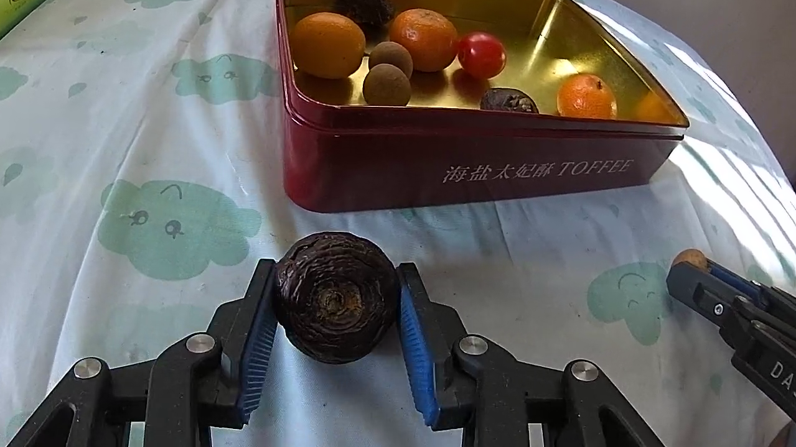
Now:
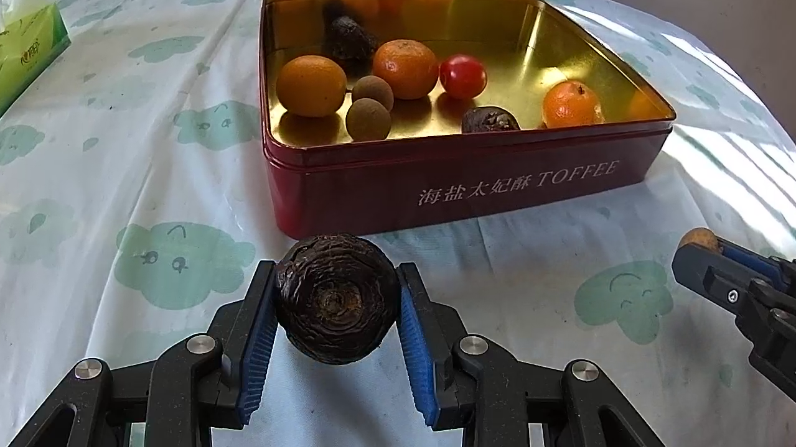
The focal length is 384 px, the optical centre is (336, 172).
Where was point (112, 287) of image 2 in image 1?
[95, 251]
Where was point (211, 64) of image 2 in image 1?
[214, 15]
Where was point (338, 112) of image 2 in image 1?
[352, 77]
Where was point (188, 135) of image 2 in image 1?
[187, 86]
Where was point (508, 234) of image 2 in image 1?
[524, 221]
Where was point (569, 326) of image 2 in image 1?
[581, 321]
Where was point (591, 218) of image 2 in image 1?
[602, 215]
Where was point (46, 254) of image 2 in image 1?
[22, 210]
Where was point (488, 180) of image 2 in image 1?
[514, 163]
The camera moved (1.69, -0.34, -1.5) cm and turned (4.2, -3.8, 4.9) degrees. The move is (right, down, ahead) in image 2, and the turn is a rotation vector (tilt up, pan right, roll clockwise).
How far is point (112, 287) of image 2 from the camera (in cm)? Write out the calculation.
Match in image 1: (95, 251)
Lens distortion: too large to triangulate
Depth ≈ 14.0 cm
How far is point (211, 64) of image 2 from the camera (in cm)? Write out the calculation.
Match in image 1: (214, 15)
Lens distortion: too large to triangulate
Depth ≈ 26.9 cm
